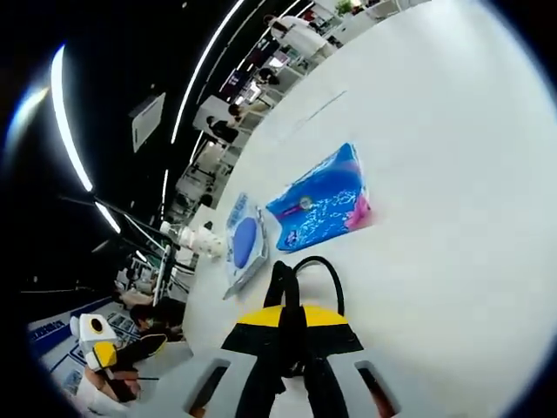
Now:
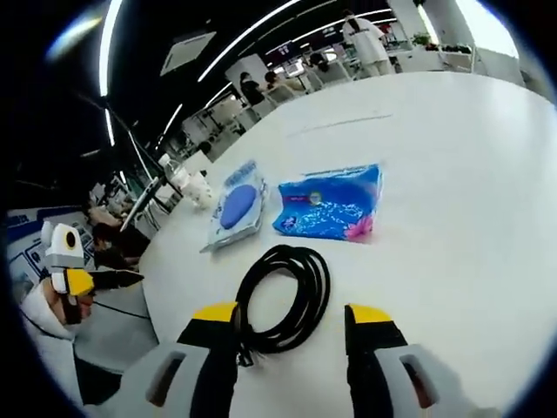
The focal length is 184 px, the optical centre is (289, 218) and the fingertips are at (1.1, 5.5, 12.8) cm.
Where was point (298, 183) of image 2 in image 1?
[284, 195]
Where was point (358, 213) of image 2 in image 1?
[351, 198]
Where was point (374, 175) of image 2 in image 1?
[348, 151]
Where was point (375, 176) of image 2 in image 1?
[349, 152]
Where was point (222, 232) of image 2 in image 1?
[238, 273]
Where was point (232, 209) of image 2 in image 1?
[241, 246]
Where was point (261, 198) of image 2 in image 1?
[260, 225]
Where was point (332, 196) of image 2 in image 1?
[321, 192]
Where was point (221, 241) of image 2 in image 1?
[239, 281]
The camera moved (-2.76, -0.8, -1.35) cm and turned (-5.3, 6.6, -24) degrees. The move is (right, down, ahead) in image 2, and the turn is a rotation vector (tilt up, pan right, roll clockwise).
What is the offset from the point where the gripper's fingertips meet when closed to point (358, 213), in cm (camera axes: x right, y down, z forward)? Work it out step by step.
Match in image 1: (351, 198)
Lens distortion: small
With the camera's turn undone = (351, 198) rotated by (5.3, -6.6, 24) degrees = (335, 204)
Shift in x = 335 - 358 = -23 px
Pixels from centre = 335 - 289 = 46 px
Depth = (focal length · move right - pixels from centre · move ahead) / shift = (184 · (-2.76) - 46 · (-1.35)) / (-23) = (-507.84 - (-62.1)) / (-23) = -445.74 / (-23) = 19.4 cm
Right of the camera ≈ 7.5 cm
Down from the camera ≈ -0.5 cm
Offset = (right, down, depth) - fingertips = (7.5, -0.5, 19.4) - (1.1, 5.5, 12.8) = (6.4, -6.0, 6.6) cm
Between the fingers? no
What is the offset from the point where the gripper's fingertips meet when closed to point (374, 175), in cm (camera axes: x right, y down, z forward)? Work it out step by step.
Match in image 1: (348, 151)
Lens distortion: too large to triangulate
Depth by eye ≈ 16.5 cm
Right of the camera ≈ 8.4 cm
Down from the camera ≈ -4.3 cm
Offset = (right, down, depth) - fingertips = (8.4, -4.3, 16.5) - (1.1, 5.5, 12.8) = (7.3, -9.8, 3.7) cm
Between the fingers? no
